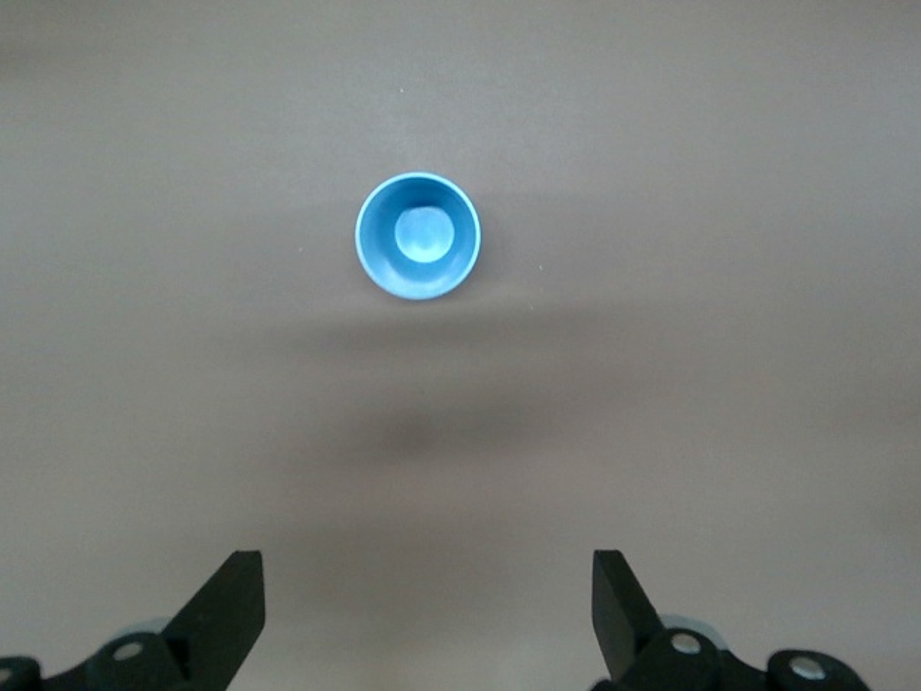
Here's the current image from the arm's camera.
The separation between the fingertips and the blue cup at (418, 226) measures 0.32 metres.
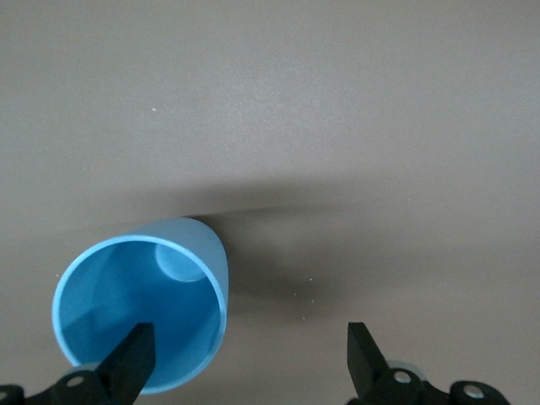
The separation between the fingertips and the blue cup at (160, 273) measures 0.12 metres.
